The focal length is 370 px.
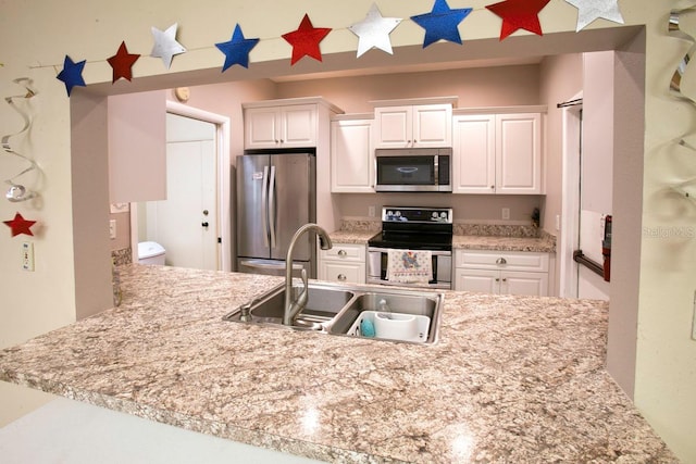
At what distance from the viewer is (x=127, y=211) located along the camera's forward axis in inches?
93.5

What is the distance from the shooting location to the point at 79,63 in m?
1.26

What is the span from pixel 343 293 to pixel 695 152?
53.6 inches

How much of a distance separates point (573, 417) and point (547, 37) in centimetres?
84

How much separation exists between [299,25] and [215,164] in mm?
2793

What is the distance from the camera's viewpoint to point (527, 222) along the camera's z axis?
12.3 feet

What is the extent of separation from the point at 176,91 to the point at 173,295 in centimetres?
194

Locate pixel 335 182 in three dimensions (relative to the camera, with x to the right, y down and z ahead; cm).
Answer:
(-13, -53, 393)

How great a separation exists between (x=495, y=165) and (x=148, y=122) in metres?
2.96

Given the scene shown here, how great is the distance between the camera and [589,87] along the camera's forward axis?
1.13 m

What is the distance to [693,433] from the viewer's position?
0.81m

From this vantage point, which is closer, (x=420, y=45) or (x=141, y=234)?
(x=420, y=45)

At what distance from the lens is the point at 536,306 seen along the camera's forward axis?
1.50 metres

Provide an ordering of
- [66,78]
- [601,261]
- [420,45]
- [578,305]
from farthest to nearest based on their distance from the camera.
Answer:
1. [601,261]
2. [578,305]
3. [66,78]
4. [420,45]

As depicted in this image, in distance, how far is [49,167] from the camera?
1.32 m

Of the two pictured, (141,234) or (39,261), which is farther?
(141,234)

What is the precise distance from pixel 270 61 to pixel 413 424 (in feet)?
3.27

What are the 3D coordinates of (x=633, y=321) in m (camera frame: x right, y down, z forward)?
(0.64, 0.20, 0.83)

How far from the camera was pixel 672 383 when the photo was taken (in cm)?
81

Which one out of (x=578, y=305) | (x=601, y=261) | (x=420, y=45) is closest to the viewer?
(x=420, y=45)

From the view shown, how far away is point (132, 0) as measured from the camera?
1187mm

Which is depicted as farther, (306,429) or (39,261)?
(39,261)

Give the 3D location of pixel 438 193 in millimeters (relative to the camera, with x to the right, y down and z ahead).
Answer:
(973, -408, 3979)
